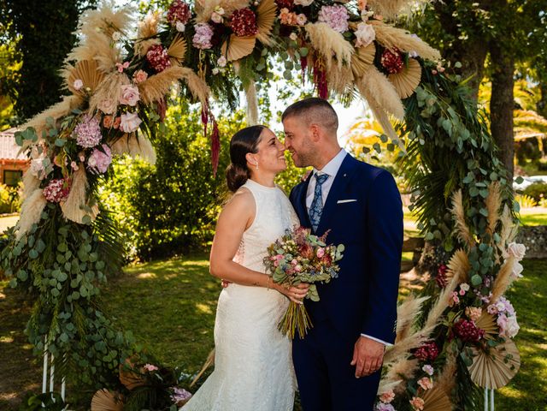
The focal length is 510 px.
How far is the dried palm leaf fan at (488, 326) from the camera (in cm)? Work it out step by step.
Edge pixels: (482, 310), (498, 334)
Physical size ≈ 20.9 cm
Size in the image = √((498 - 482)² + (334 - 310)²) = 29 px
Depth = focal length · physical size / size in the image = 510 · 20.9 / 29 = 367.6 cm
